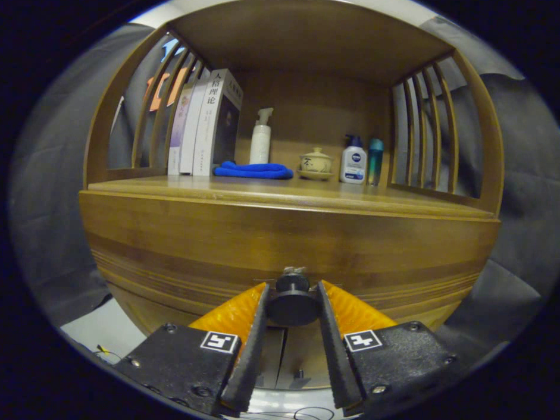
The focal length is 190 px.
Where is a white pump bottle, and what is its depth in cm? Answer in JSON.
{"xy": [353, 159], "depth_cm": 48.7}
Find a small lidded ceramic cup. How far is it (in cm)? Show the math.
Location: (316, 163)
Endpoints: (299, 163), (332, 163)
Span in pixels = 332 - 299 = 33 px
Actual span ~ 8.5 cm
Distance from the camera = focal length * actual span / span in pixels = 190 * 8.5 / 33 = 48.9 cm
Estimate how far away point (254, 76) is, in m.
0.444
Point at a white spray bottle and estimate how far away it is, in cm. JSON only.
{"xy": [260, 137], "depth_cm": 46.6}
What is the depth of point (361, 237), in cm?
14.2
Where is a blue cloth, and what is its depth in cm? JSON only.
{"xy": [254, 171], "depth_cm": 39.1}
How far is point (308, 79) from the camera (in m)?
0.456
